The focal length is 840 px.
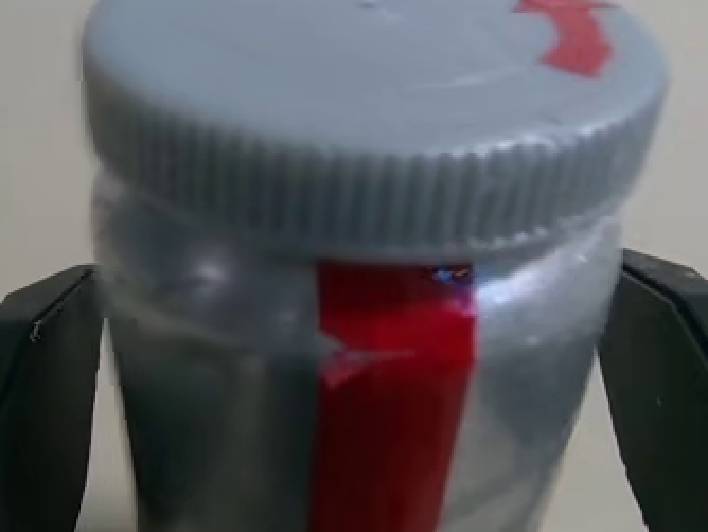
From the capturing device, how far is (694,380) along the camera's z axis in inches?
3.69

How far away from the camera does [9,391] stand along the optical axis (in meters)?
0.087

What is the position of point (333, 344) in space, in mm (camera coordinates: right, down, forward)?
(-2, 7, 77)

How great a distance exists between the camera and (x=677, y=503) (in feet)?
0.320

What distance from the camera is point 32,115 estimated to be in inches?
10.90

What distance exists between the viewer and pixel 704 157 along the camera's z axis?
305 millimetres

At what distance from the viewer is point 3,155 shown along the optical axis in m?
0.254

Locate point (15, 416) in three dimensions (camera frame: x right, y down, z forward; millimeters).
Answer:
(-36, 16, 86)

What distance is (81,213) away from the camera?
23.5 cm

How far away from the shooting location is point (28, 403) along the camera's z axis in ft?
0.298
